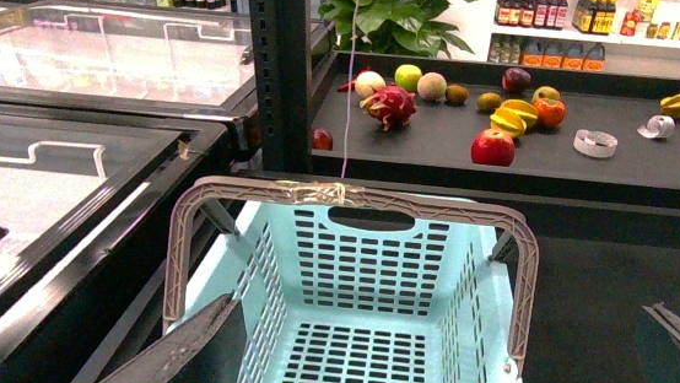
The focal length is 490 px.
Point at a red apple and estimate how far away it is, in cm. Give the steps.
Position in the image: (494, 144)
Endpoints: (471, 147), (514, 147)
Size in pixels = 514 - 471 = 43 px
Physical size ~ 9.5 cm
Distance = focal length * physical size / size in pixels = 490 * 9.5 / 43 = 108.3 cm
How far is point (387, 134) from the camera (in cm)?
126.3
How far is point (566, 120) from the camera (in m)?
1.43
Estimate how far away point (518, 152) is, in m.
1.22
